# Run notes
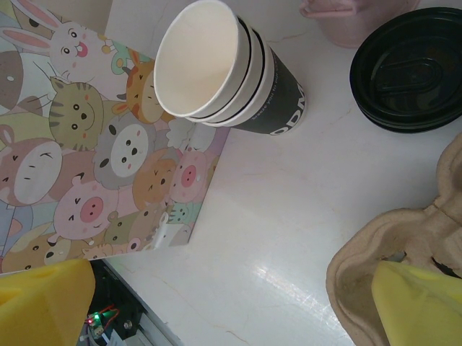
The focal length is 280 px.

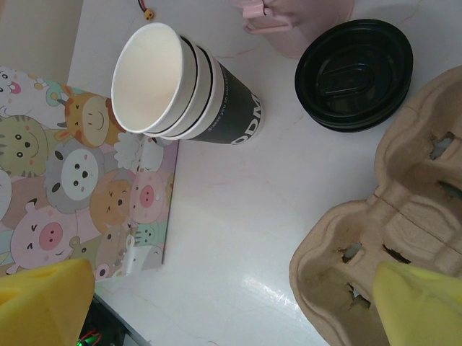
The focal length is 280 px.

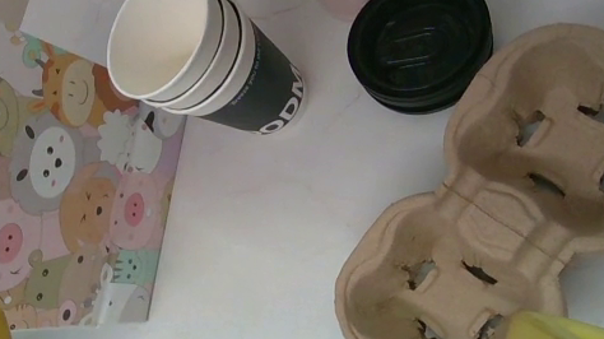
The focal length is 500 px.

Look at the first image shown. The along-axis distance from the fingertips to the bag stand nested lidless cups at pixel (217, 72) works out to 206 mm.
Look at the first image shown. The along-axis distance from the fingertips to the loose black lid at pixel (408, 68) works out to 172 mm.
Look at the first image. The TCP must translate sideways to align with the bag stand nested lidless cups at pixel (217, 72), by 14 mm to the left.
